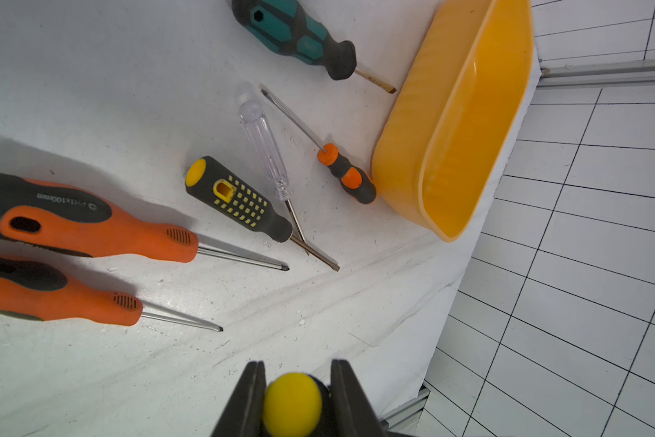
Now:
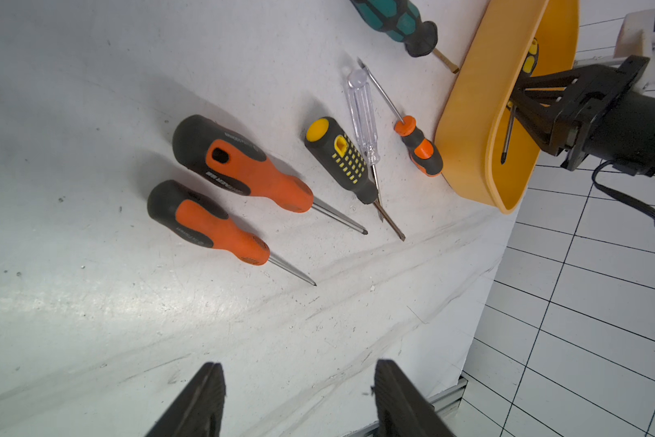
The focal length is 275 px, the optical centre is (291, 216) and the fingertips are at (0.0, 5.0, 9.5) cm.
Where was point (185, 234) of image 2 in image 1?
out of view
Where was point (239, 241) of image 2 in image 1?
[88, 307]
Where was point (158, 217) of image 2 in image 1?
out of view
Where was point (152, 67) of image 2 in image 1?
out of view
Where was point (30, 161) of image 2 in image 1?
out of view
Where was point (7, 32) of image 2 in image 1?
out of view
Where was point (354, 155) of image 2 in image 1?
[247, 198]
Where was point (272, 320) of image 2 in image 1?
[165, 373]
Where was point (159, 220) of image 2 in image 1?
out of view
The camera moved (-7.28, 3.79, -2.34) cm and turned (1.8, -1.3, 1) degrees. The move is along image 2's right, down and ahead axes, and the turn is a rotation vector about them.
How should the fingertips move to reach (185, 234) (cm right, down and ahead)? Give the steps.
Match in image 1: out of view, so can't triangulate
Depth by eye ≈ 14.9 cm
Right of the camera = (x − centre x) × depth ÷ focal length = (185 − 291) × 14.9 ÷ 275 = -5.7 cm
Down from the camera = (y − centre y) × depth ÷ focal length = (234 − 216) × 14.9 ÷ 275 = 1.0 cm
Offset = (right, down, depth) − fingertips = (-5.7, 1.0, 14.9) − (0.0, 5.0, 9.5) = (-5.7, -4.0, 5.4) cm
Between the fingers? no
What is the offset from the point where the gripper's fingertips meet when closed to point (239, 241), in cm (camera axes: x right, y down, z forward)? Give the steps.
Match in image 1: (88, 307)
Lens distortion: small
Corrected for the turn = (88, 307) rotated by (-1.8, 1.3, -1) degrees = (97, 319)
Shift in x = 97 − 239 = -142 px
Pixels from centre = 97 − 291 = -194 px
Depth = (focal length × move right − pixels from centre × move ahead) ÷ shift = (275 × (-7.28) − (-194) × (-2.34)) ÷ (-142) = (-2002 − 453.96) ÷ (-142) = -2455.96 ÷ (-142) = 17.3 cm
Right of the camera = (x − centre x) × depth ÷ focal length = (239 − 291) × 17.3 ÷ 275 = -3.3 cm
Down from the camera = (y − centre y) × depth ÷ focal length = (241 − 216) × 17.3 ÷ 275 = 1.6 cm
Offset = (right, down, depth) − fingertips = (-3.3, 1.6, 17.3) − (0.0, 5.0, 9.5) = (-3.3, -3.4, 7.8) cm
Between the fingers? no
